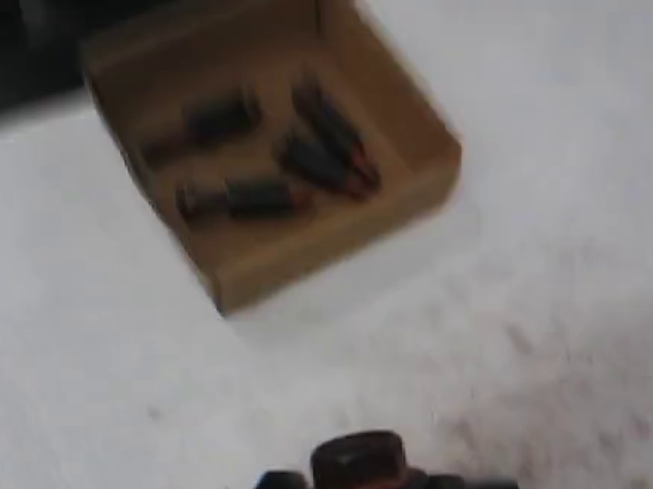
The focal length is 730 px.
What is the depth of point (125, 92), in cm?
51.5
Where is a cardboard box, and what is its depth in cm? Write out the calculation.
Location: (178, 55)
Opposite edges: (140, 186), (393, 57)
Size in the image = sqrt((393 - 140)^2 + (186 - 57)^2) = 284 px
Actual size ≈ 19.1 cm
Depth = focal length * actual size / size in the image = 730 * 19.1 / 284 = 49.1 cm
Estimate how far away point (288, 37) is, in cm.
55.2
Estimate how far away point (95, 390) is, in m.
0.425
